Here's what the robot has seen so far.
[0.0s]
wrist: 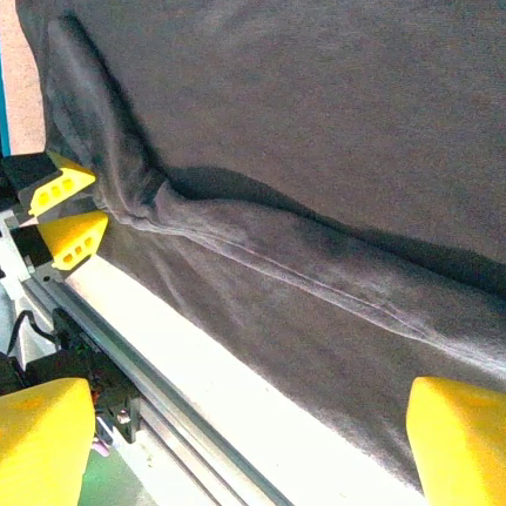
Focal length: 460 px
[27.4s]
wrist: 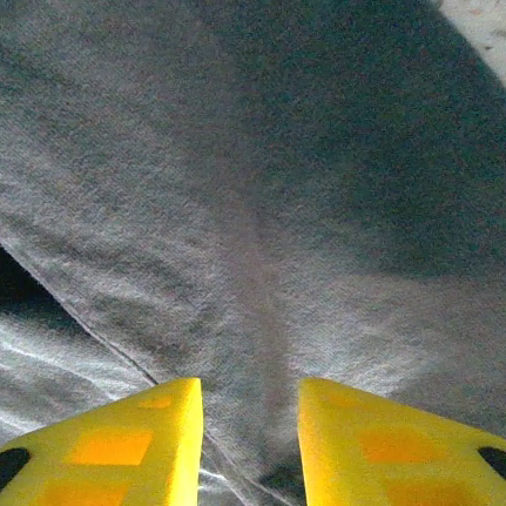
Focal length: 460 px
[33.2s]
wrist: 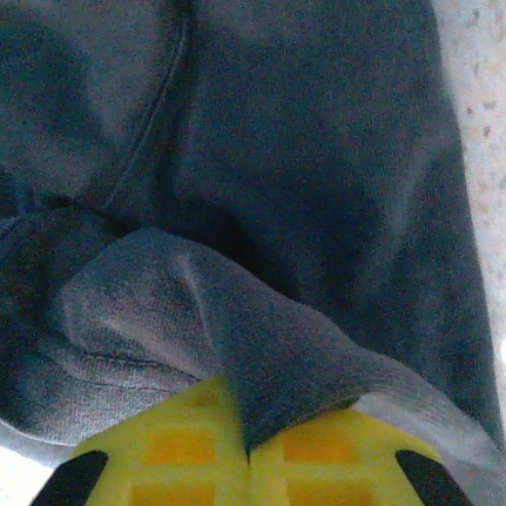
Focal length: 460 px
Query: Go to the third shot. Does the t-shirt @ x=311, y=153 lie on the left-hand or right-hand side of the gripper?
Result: right
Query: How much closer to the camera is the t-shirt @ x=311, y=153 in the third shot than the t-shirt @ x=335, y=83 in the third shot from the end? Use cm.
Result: 8.5
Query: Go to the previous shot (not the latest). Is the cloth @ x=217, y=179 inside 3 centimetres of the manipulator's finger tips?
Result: nope
